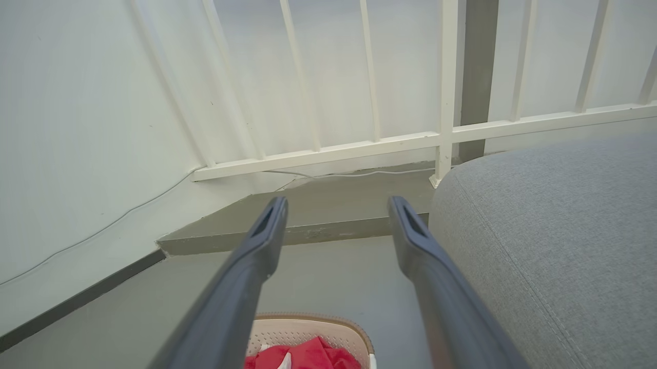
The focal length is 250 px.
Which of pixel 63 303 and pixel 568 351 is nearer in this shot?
pixel 568 351

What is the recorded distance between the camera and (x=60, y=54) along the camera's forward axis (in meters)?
0.583

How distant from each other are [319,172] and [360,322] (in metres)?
0.595

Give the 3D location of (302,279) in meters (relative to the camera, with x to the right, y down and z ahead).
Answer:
(-0.070, 0.262, 0.682)

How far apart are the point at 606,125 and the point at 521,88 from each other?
323mm

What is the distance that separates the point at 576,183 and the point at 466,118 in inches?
20.46

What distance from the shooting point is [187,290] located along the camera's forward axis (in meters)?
0.736

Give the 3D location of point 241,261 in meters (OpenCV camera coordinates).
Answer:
(-0.027, 0.024, 0.077)

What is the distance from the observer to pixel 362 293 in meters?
0.609

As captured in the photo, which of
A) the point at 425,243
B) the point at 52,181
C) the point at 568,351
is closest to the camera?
the point at 425,243

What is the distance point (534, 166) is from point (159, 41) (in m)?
0.930

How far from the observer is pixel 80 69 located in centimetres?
61.9

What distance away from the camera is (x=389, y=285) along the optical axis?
2.015 feet

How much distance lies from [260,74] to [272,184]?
44.0 centimetres

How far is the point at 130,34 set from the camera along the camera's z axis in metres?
0.662

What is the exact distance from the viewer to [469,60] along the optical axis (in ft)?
2.248

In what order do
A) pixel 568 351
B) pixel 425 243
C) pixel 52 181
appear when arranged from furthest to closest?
pixel 52 181
pixel 568 351
pixel 425 243

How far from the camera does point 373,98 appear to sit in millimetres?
707

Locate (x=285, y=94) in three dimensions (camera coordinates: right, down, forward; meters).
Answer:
(-0.139, -0.287, 0.805)

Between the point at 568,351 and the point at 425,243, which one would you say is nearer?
the point at 425,243

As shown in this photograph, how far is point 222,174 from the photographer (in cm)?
85.6

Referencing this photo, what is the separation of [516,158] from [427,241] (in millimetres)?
415

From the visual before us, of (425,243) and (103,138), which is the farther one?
(103,138)
